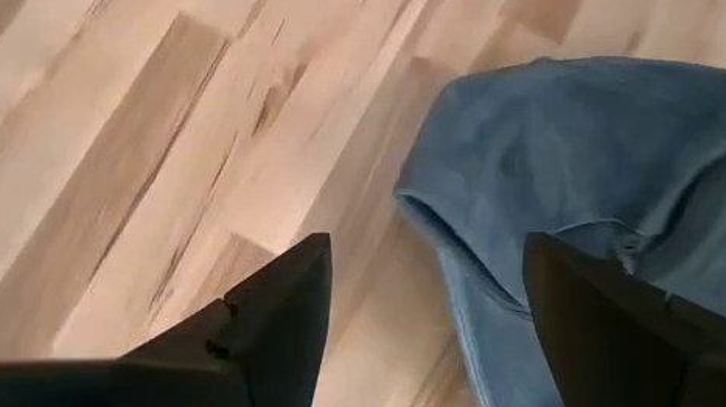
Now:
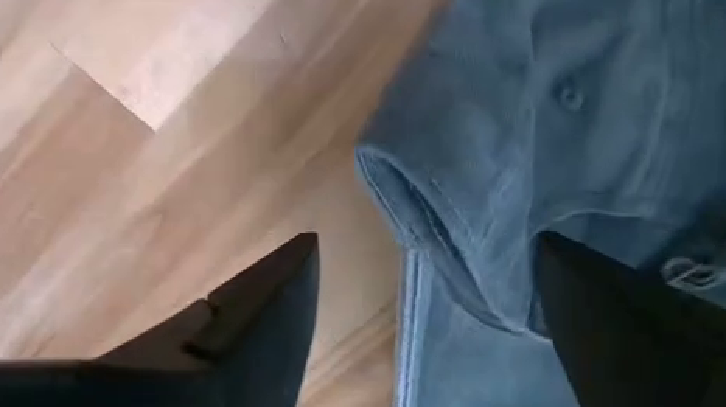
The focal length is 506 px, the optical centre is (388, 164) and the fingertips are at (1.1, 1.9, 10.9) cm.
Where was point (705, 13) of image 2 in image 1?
[566, 100]
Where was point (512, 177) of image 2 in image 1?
[482, 201]
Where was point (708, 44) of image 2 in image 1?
[573, 116]
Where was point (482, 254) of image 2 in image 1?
[482, 247]
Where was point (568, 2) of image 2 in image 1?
[492, 119]
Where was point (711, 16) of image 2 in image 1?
[570, 101]
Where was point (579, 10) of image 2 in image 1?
[499, 120]
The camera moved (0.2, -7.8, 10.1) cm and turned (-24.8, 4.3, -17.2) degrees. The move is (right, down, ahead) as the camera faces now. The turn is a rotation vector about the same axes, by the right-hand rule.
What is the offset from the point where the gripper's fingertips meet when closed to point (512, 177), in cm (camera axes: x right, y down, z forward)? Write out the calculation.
Match in image 1: (482, 201)
Lens distortion: small
With the camera's turn undone = (482, 201) rotated by (24.8, -4.3, 17.2) degrees = (465, 1)
Disparity in y = 1 − 177 = -176 px
Pixels from centre = 1 − 164 = -163 px
Depth = (focal length × move down − pixels from centre × move ahead) / disparity = (506 × (-7.8) − (-163) × 10.1) / (-176) = (-3946.8 − (-1646.3)) / (-176) = -2300.5 / (-176) = 13.1 cm
Right of the camera = (x − centre x) × depth / focal length = (512 − 388) × 13.1 / 506 = 3.2 cm
Down from the camera = (y − centre y) × depth / focal length = (177 − 164) × 13.1 / 506 = 0.3 cm
Offset = (right, down, depth) − fingertips = (3.2, 0.3, 13.1) − (1.1, 1.9, 10.9) = (2.1, -1.6, 2.2) cm
Between the fingers? no
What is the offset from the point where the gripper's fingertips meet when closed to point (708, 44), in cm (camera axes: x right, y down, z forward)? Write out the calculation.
Match in image 1: (573, 116)
Lens distortion: small
With the camera's turn undone = (573, 116) rotated by (24.8, -4.3, 17.2) degrees = (592, -61)
Disparity in x = 592 − 708 = -116 px
Pixels from centre = 592 − 388 = 204 px
Depth = (focal length × move right − pixels from centre × move ahead) / disparity = (506 × 0.2 − 204 × 10.1) / (-116) = (101.2 − 2060.4) / (-116) = -1959.2 / (-116) = 16.9 cm
Right of the camera = (x − centre x) × depth / focal length = (708 − 388) × 16.9 / 506 = 10.7 cm
Down from the camera = (y − centre y) × depth / focal length = (44 − 164) × 16.9 / 506 = -4.0 cm
Offset = (right, down, depth) − fingertips = (10.7, -4.0, 16.9) − (1.1, 1.9, 10.9) = (9.6, -5.9, 6.0) cm
Between the fingers? no
